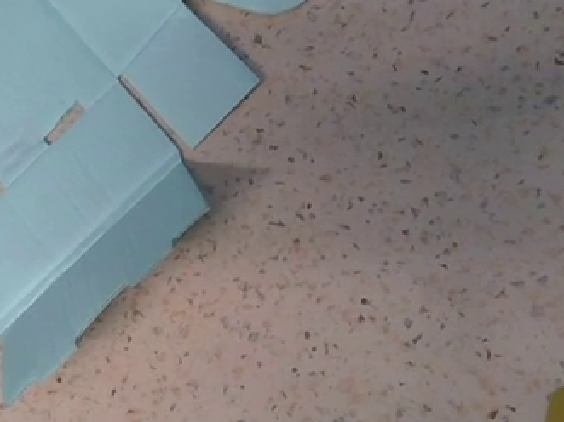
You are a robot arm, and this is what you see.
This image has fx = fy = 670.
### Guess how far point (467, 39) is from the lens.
22.5 centimetres

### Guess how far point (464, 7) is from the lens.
22.7 centimetres

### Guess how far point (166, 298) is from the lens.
23.2 centimetres

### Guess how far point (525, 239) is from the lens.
21.1 centimetres

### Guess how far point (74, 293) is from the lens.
23.9 centimetres

